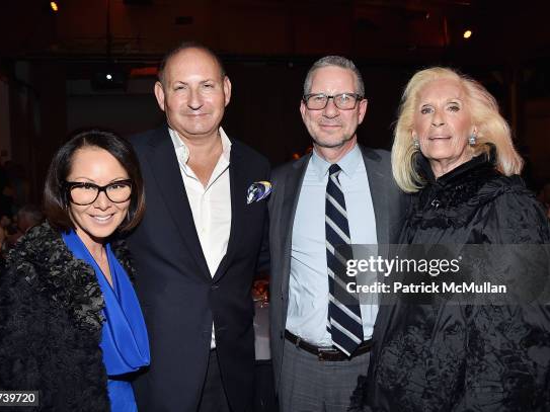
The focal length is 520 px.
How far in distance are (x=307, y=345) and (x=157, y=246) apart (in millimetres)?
830

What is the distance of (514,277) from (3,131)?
41.5 feet

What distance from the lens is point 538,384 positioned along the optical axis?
1591mm

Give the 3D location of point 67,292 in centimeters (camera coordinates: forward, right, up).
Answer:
(168, -67, -28)

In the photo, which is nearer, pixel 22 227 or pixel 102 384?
pixel 102 384

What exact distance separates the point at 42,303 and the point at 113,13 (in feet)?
42.0

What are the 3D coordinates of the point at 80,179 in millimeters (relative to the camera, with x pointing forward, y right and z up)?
(1848, -689, 93)

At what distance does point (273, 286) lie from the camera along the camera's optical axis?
2547 mm

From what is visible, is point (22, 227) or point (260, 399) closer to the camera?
point (260, 399)

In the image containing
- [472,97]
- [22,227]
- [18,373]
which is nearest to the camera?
[18,373]

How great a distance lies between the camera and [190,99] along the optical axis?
2425 mm

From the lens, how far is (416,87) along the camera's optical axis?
2.18m

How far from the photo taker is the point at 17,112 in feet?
41.9

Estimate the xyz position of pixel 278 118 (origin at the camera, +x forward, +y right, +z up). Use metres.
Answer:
(14.16, 0.08, 2.37)

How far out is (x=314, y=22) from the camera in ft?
44.4

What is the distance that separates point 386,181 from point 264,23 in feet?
38.7

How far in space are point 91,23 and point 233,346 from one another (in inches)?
487

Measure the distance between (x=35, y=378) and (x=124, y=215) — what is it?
0.66 meters

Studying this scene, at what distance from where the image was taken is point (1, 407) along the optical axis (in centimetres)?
154

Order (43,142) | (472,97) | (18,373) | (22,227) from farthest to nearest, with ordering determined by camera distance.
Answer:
(43,142)
(22,227)
(472,97)
(18,373)

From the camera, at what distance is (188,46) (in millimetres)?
2470

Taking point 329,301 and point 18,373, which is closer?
point 18,373

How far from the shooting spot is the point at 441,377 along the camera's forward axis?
5.59 ft
